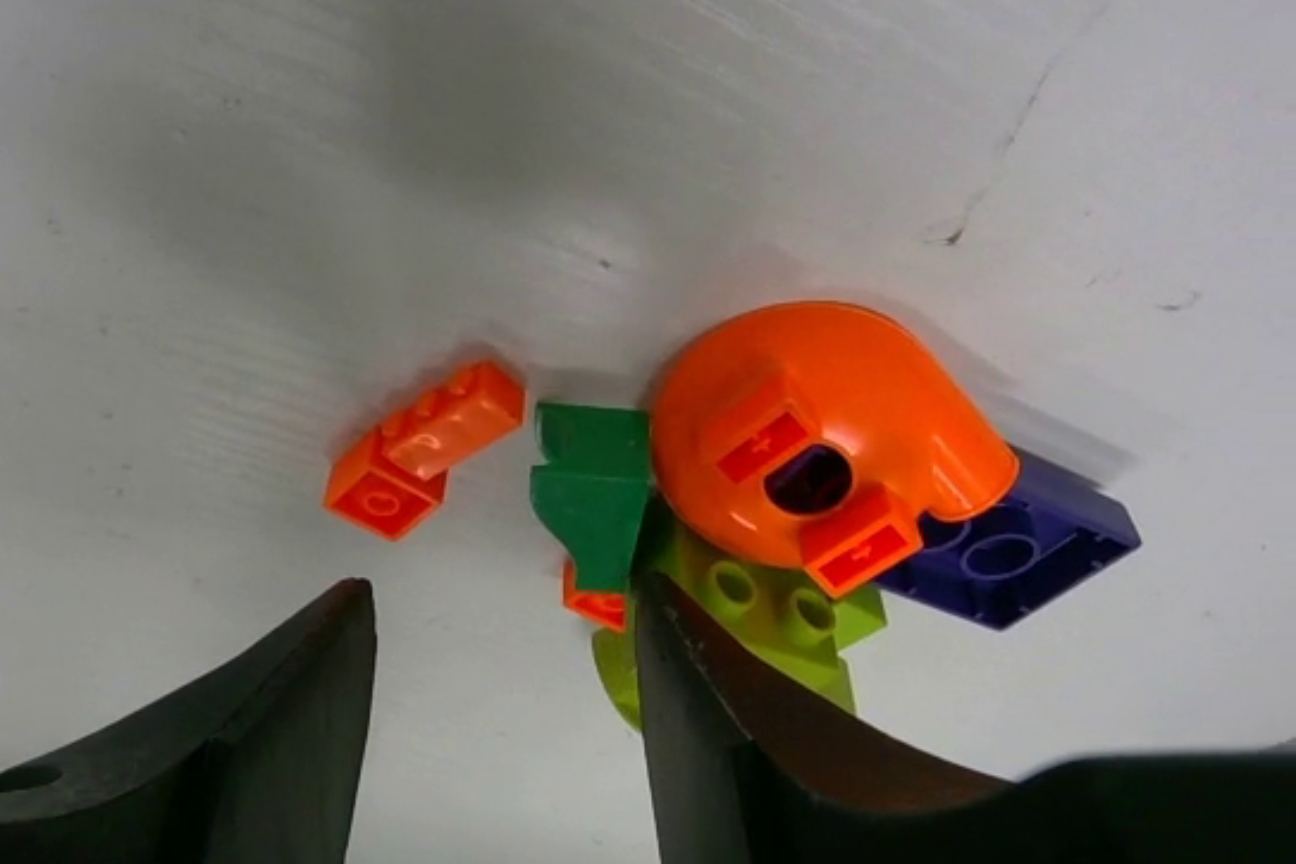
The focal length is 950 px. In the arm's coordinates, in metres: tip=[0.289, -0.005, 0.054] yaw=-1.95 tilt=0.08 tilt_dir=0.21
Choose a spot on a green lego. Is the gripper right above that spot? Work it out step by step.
Green lego: at (593, 483)
Going straight down, the gripper lands at: (514, 461)
Gap right in the picture ≈ 0.014 m
Gap up in the picture ≈ 0.013 m (measured parallel to the ground, though from here the point appears below the landing spot)
Picture right, in the arm's axes = (cos(yaw), sin(yaw)) = (cos(-1.95), sin(-1.95)) = (-0.370, -0.929)
Picture up, in the arm's axes = (-sin(yaw), cos(yaw)) = (0.929, -0.370)
Move = gap right × picture right + gap up × picture up = 0.014 × (-0.370, -0.929) + 0.013 × (0.929, -0.370) = (0.007, -0.018) m
Goal = tip + move = (0.289, -0.005) + (0.007, -0.018) = (0.296, -0.023) m
Distance to move = √(0.007² + (-0.018)²) = 0.019 m
Lined up (within 0.02 m)? 0.019 < 0.02, so yes
